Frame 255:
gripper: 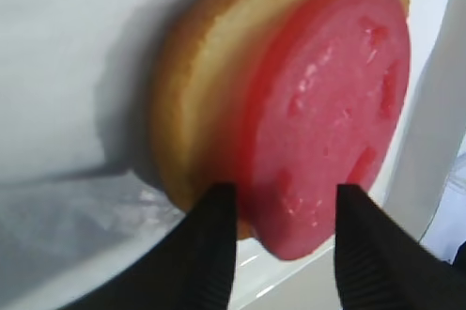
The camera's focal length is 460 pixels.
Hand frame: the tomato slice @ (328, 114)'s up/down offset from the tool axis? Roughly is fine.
up by 23 mm
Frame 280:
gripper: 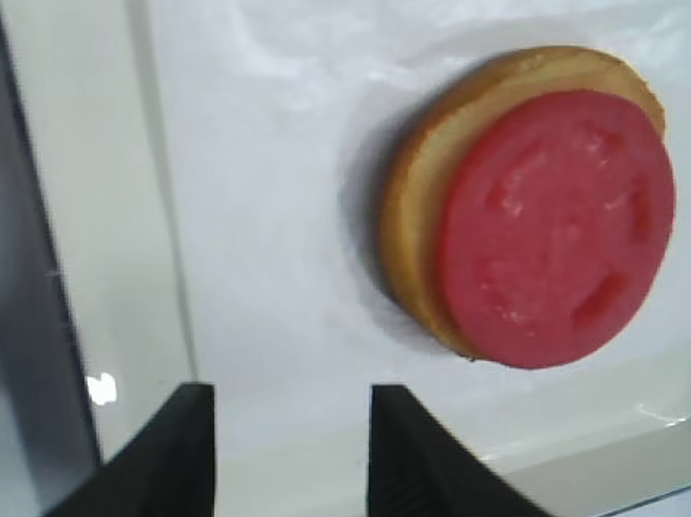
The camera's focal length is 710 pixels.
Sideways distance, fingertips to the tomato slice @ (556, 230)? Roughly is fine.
right by 76 mm
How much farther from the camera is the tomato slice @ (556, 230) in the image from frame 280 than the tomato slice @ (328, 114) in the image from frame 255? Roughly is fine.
80 mm
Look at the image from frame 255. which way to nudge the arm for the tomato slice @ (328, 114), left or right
right
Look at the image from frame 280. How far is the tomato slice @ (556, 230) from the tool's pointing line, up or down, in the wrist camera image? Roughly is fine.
up by 5 mm
